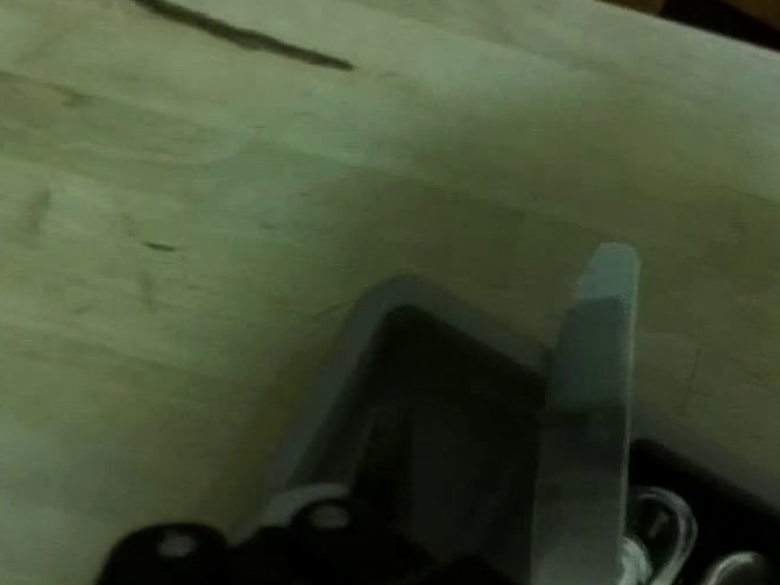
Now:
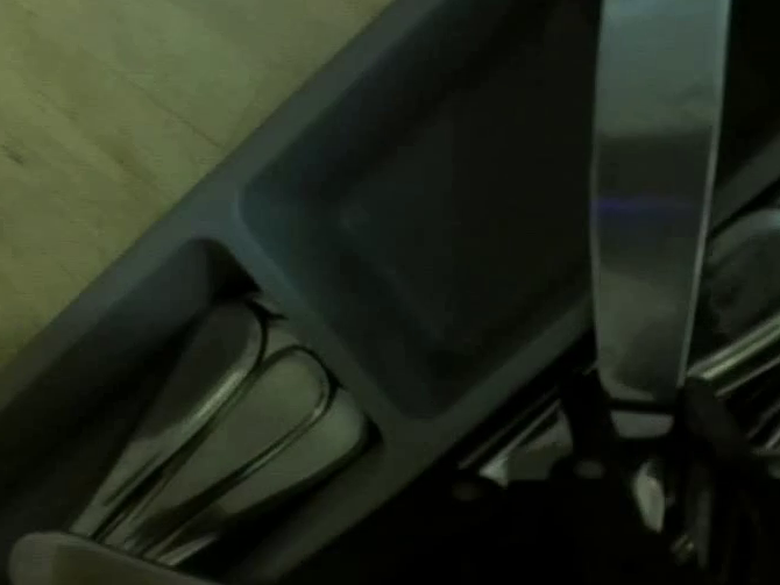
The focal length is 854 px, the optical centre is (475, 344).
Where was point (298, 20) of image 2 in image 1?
[160, 482]
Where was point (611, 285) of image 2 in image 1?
moved
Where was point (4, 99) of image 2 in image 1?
out of view
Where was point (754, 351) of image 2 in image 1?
out of view
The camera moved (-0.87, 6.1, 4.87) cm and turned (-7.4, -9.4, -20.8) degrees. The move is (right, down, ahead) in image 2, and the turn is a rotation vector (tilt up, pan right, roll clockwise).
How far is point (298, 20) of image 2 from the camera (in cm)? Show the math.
Match in image 1: (160, 482)
Lens distortion: small
Without the rotation = (160, 482) rotated by (7.4, 9.4, 20.8) degrees = (302, 279)
Disparity in y = 279 - 20 = 259 px
Pixels from centre = 279 - 344 = -65 px
Depth = (focal length * move down - pixels from centre * move ahead) / disparity = (854 * 6.1 - (-65) * 4.87) / 259 = (5209.4 - (-316.55)) / 259 = 5525.95 / 259 = 21.3 cm
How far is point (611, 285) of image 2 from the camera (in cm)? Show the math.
Match in image 1: it moved, so can't triangulate
Estimated depth ≈ 14.3 cm
